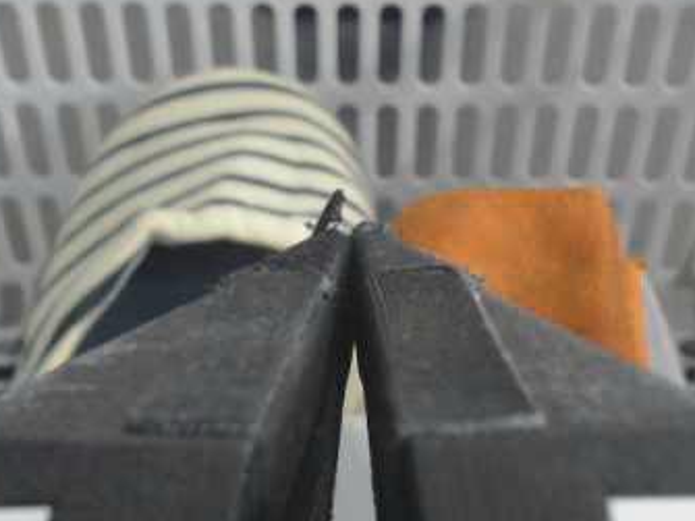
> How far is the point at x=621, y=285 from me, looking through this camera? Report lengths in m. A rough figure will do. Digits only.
0.42
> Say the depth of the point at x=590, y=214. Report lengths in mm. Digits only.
435
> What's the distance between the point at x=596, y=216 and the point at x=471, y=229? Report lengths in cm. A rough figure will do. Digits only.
4
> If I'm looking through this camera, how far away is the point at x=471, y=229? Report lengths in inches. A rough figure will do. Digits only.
17
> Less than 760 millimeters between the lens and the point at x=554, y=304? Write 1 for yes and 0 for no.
1
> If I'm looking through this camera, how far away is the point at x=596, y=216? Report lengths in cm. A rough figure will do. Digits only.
43
